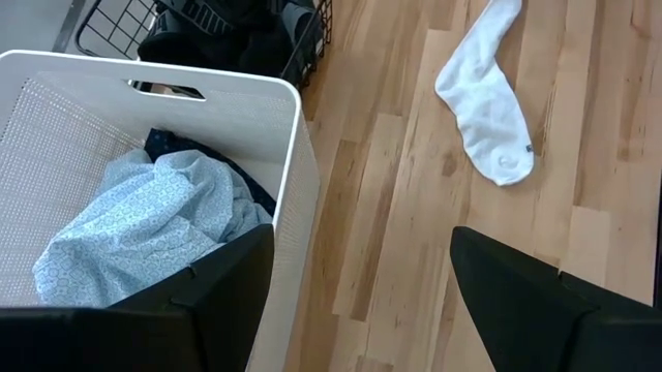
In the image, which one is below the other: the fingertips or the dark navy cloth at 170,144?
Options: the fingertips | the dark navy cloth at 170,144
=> the fingertips
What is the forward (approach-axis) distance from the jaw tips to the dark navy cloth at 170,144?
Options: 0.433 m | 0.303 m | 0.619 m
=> 0.303 m
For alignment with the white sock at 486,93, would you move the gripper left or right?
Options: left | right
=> right
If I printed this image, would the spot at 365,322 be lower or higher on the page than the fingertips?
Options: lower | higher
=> lower
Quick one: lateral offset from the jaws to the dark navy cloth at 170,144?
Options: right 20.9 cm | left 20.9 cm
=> left 20.9 cm
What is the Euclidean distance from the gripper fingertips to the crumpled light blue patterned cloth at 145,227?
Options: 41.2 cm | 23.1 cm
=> 23.1 cm
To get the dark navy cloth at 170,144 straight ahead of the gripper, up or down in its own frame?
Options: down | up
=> down
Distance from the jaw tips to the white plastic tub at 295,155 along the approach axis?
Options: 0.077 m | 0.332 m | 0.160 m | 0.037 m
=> 0.160 m
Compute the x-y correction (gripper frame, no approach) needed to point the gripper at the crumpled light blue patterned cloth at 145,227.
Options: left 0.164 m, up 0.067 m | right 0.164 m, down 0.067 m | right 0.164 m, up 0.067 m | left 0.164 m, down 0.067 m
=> left 0.164 m, down 0.067 m
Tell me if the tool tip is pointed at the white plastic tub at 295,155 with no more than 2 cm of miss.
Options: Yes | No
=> No
